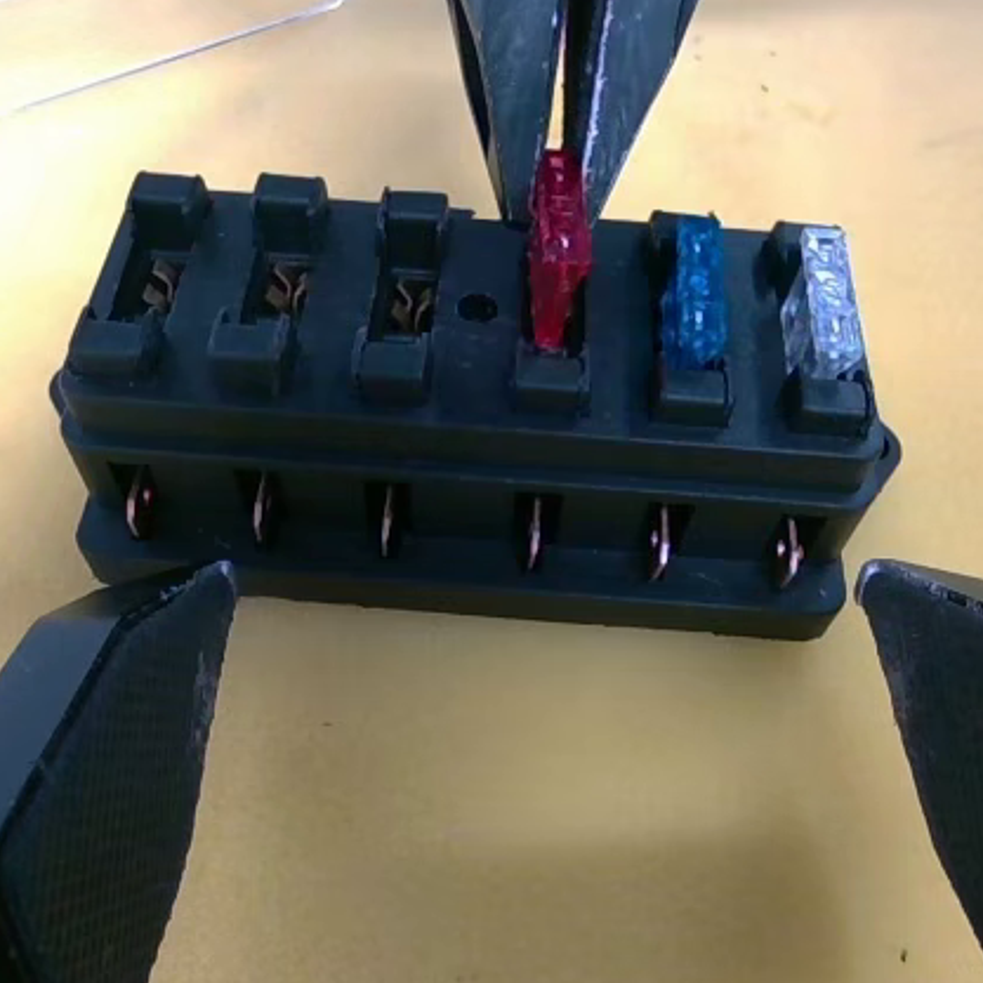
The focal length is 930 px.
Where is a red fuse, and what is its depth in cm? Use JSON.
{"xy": [562, 232], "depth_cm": 9.9}
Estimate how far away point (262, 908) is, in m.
0.10
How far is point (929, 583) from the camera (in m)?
0.09
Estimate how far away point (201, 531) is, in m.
0.12
